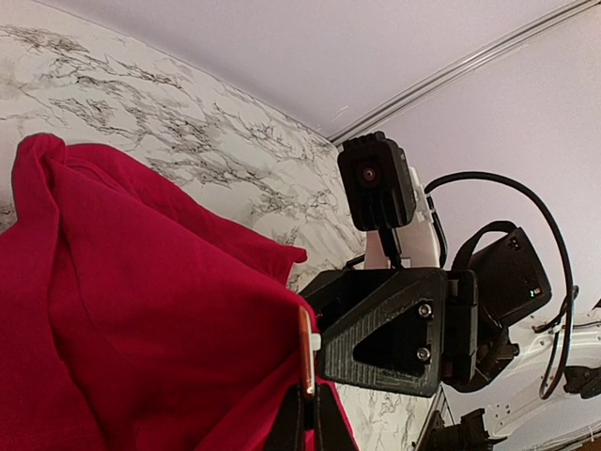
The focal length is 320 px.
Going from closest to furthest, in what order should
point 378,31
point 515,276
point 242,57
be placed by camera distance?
point 515,276, point 242,57, point 378,31

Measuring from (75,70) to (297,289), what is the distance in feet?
1.190

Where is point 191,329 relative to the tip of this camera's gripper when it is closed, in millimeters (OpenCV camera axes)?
(-60, -4, 56)

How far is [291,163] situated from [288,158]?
0.039ft

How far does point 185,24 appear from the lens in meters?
0.372

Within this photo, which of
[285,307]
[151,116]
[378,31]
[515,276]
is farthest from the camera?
[378,31]

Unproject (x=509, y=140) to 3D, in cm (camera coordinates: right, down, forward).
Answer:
(50.0, -22.5, 65.0)

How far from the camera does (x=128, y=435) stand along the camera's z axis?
0.460ft

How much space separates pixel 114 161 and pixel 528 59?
0.929m

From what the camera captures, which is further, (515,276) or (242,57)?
(242,57)

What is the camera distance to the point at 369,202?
0.579 ft

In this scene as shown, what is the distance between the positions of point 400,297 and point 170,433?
153mm

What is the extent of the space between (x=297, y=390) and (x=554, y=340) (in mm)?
309

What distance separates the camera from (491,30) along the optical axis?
1.947 feet

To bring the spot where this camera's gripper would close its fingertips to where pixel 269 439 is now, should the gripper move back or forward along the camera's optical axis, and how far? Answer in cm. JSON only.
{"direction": "back", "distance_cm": 3.0}

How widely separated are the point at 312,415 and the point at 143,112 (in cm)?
33.8

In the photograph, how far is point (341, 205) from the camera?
66.9 cm

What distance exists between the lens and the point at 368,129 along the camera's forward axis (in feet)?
2.740

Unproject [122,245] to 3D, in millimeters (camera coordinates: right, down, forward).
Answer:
(-101, 8, 155)

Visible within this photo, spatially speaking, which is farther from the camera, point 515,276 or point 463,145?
point 463,145

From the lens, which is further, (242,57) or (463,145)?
(463,145)

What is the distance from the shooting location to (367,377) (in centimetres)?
11.5

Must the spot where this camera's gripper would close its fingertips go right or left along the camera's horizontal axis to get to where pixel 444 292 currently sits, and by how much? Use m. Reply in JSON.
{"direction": "right", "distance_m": 0.069}

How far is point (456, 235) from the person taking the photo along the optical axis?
2.347 ft

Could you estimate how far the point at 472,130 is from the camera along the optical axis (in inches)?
27.54

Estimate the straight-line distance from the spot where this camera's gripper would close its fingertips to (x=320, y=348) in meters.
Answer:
0.018

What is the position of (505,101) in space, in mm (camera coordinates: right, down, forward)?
(507, -330, 652)
